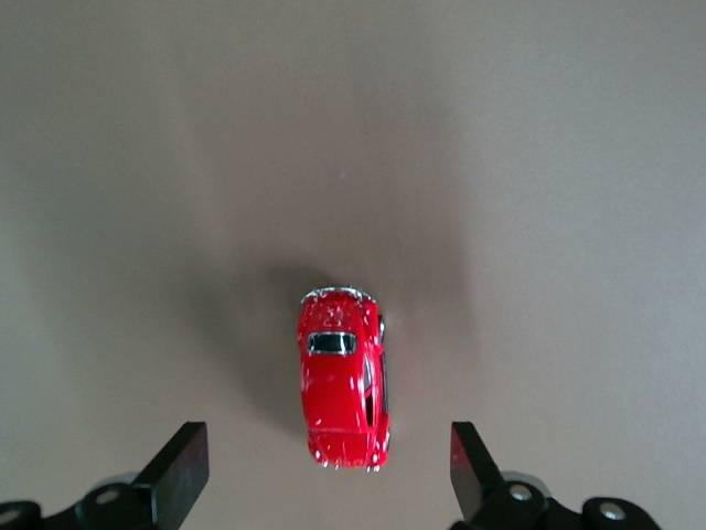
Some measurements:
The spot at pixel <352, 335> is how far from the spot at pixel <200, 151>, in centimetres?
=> Roughly 13.0 centimetres.
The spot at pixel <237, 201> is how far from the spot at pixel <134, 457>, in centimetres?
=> Roughly 20.9 centimetres.
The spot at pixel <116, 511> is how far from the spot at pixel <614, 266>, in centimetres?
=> Roughly 21.9 centimetres.
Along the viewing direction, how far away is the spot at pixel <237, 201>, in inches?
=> Somewhere near 9.3 inches.
